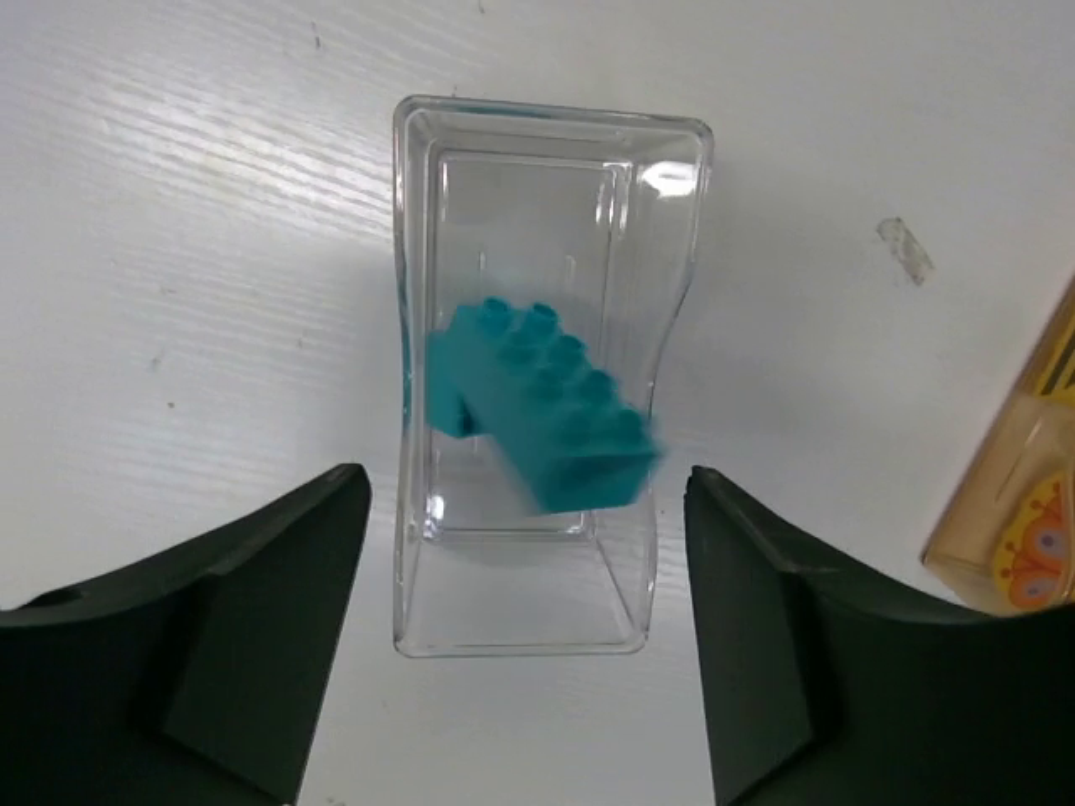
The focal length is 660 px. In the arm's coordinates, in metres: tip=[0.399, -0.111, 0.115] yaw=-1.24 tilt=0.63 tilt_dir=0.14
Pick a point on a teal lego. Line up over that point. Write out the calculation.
Teal lego: pixel (546, 403)
Where the gripper would land: (501, 444)
Offset right in the image ≈ 0.011 m
Offset up in the image ≈ 0.011 m
Image right, in the arm's axes = (cos(yaw), sin(yaw)) = (cos(-1.24), sin(-1.24)) = (0.325, -0.946)
Image up, in the arm's axes = (-sin(yaw), cos(yaw)) = (0.946, 0.325)
Move = offset right · image right + offset up · image up = 0.011 · (0.325, -0.946) + 0.011 · (0.946, 0.325) = (0.014, -0.007) m
New position = tip + move = (0.399, -0.111) + (0.014, -0.007) = (0.413, -0.118) m
Length of the move = √(0.014² + (-0.007)²) = 0.016 m
Already lined up (within 0.02 m)? 0.016 < 0.02, so yes
